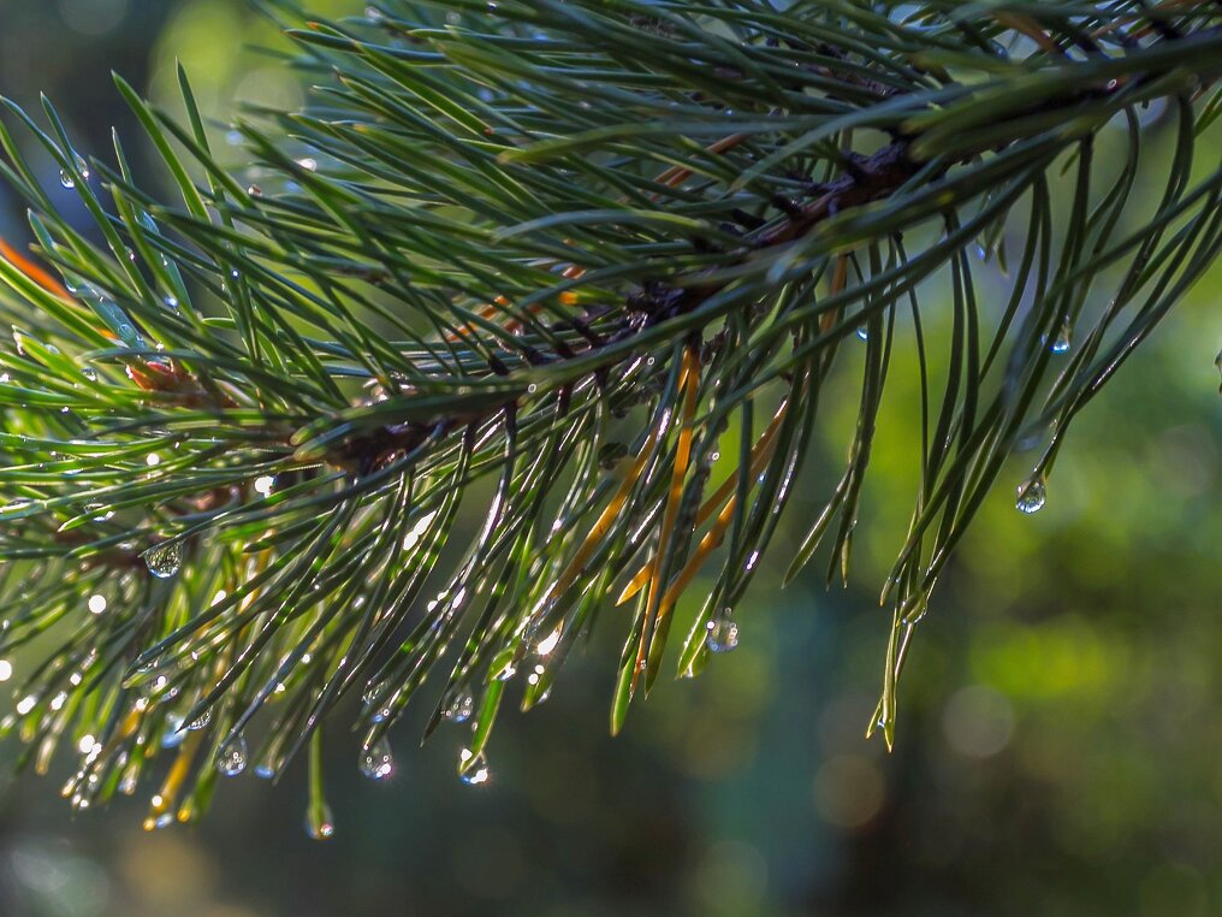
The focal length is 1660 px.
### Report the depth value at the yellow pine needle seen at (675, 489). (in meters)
0.225 m

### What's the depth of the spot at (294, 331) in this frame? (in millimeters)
224 mm

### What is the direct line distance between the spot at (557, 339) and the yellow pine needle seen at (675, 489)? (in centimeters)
2.7 cm

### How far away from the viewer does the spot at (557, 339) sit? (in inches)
8.5 in

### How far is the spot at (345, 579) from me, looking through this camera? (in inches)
9.2 in

